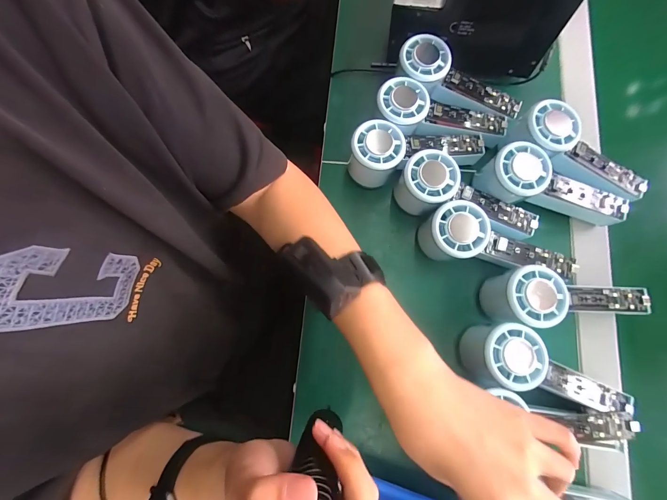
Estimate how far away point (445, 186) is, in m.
0.304
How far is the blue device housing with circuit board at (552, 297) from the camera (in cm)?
30.7
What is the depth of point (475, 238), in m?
0.294
